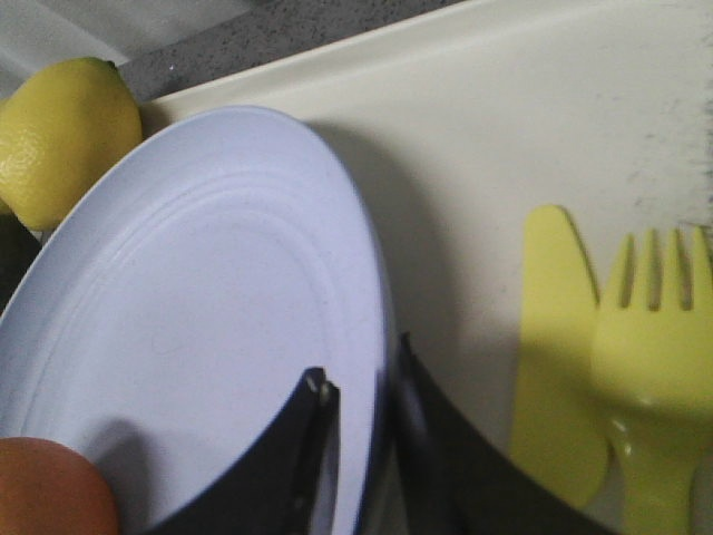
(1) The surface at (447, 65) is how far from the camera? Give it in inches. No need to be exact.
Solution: 8 inches
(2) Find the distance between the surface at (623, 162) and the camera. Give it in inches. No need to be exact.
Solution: 6 inches
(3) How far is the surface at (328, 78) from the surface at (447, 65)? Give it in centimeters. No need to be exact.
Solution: 6 centimeters
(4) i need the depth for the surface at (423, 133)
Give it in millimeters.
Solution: 190 millimeters
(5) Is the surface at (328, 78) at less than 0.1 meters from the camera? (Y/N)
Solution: N
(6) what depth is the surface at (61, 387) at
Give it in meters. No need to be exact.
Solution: 0.24 meters
